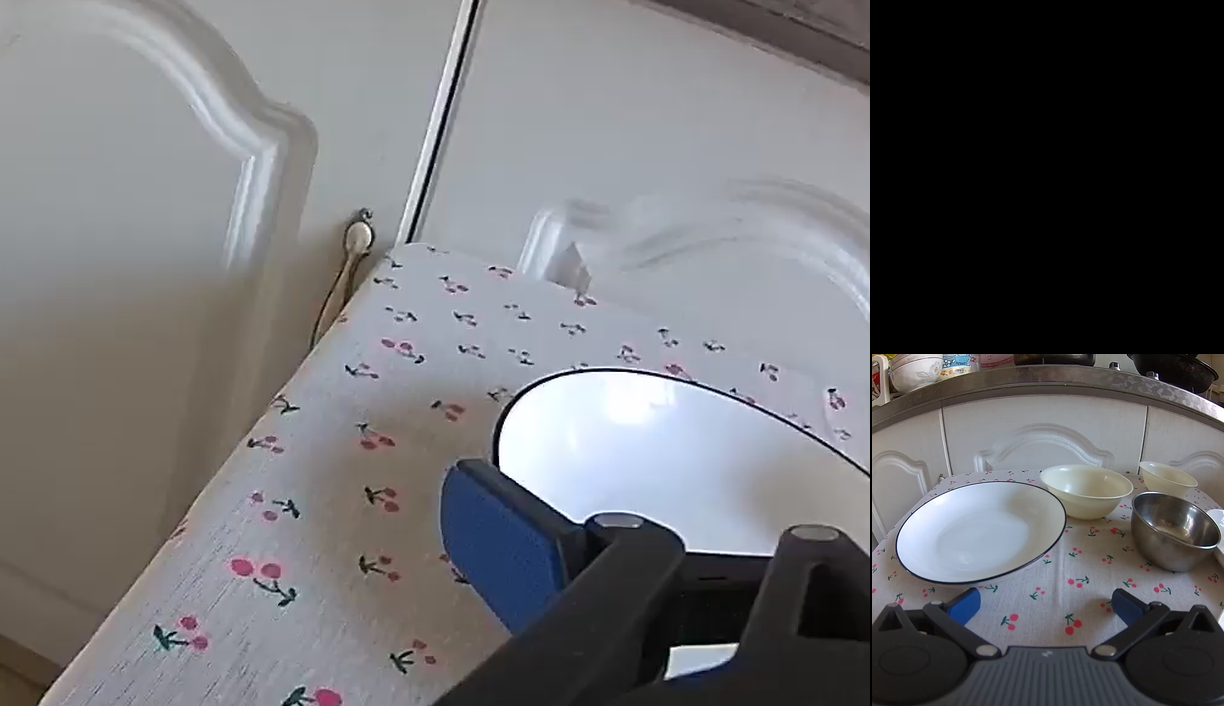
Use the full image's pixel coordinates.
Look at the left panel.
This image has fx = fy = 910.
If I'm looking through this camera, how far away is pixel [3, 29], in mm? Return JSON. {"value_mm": 414}
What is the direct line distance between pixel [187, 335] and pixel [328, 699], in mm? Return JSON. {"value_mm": 321}
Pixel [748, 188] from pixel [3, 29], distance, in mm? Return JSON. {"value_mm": 378}
